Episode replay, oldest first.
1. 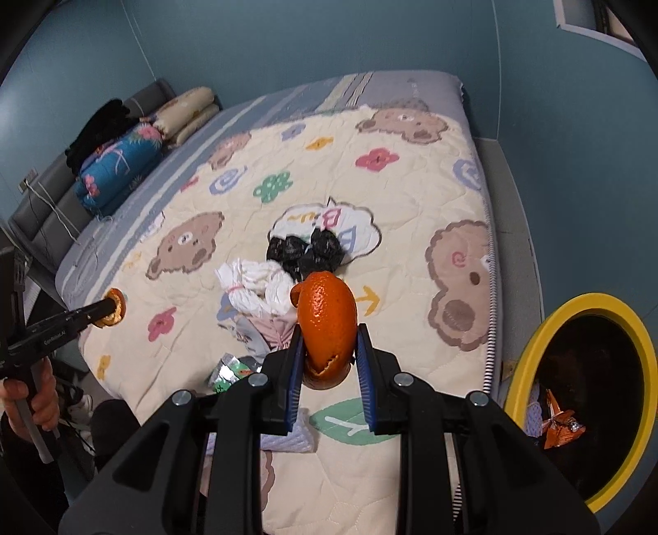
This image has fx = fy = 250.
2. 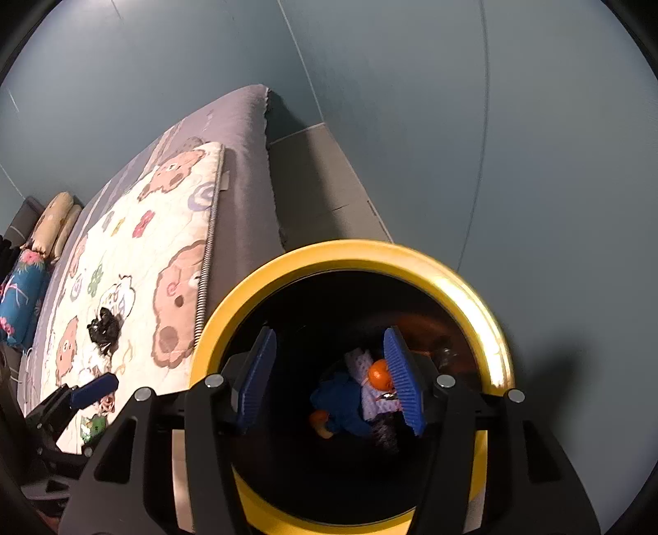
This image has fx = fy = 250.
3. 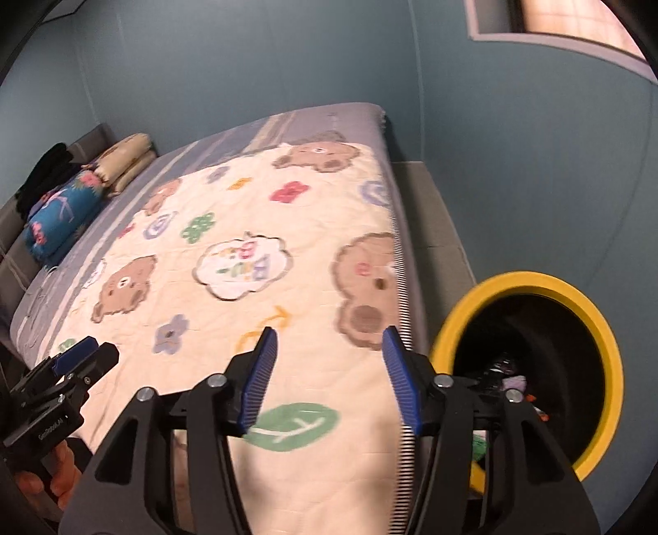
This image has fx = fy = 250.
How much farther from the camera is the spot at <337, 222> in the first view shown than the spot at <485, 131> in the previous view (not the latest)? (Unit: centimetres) 21.1 cm
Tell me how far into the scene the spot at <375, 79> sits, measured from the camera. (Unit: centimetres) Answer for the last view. 122.9 cm
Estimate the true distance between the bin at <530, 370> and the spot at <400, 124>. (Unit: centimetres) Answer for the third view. 159.8 cm
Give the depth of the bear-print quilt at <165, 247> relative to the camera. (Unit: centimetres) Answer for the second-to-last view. 36.9 cm
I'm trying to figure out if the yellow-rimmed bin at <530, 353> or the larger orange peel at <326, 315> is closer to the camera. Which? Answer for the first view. The larger orange peel
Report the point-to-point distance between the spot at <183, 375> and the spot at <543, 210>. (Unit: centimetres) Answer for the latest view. 73.4 cm
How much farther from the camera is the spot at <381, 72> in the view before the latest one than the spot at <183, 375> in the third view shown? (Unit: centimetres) 6.1 cm
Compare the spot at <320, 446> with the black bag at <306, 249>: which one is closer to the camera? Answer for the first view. The spot at <320, 446>
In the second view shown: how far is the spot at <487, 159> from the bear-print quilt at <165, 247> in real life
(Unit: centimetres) 47.9 cm
